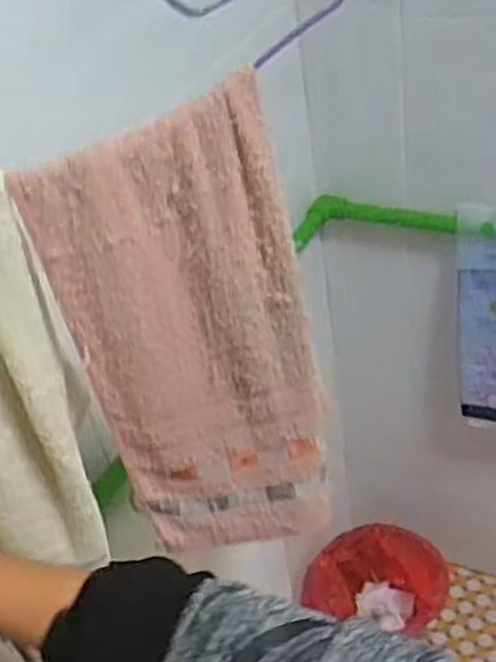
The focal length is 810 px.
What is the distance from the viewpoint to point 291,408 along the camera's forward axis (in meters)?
0.62

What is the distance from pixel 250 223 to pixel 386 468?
1.25m

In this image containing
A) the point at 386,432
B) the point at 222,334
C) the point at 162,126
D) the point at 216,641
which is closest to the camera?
the point at 216,641

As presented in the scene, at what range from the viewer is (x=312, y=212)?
130.0 centimetres

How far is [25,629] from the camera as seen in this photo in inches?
16.34

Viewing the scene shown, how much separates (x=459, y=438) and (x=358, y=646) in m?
1.26

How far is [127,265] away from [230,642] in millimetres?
249

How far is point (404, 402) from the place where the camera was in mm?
1597

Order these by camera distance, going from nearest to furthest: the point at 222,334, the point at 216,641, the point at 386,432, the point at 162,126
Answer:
the point at 216,641
the point at 162,126
the point at 222,334
the point at 386,432

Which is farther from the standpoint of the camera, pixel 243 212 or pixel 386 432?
pixel 386 432

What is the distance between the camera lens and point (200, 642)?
379 mm

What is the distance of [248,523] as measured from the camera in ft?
2.25

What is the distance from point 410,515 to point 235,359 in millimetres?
1241

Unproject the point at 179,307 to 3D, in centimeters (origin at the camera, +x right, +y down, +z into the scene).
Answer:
(-4.6, -1.4, 55.9)

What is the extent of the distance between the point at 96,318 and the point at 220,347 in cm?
8.9

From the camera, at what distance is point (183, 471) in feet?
2.11

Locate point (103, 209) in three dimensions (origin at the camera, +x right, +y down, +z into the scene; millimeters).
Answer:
(-85, -71, 507)

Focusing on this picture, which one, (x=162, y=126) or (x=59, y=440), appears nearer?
(x=162, y=126)

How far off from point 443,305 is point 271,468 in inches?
30.67

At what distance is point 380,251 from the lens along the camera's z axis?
4.451 feet

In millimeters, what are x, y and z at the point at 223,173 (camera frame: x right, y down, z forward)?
(-14, -95, 515)

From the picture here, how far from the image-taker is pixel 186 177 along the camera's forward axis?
0.51 metres
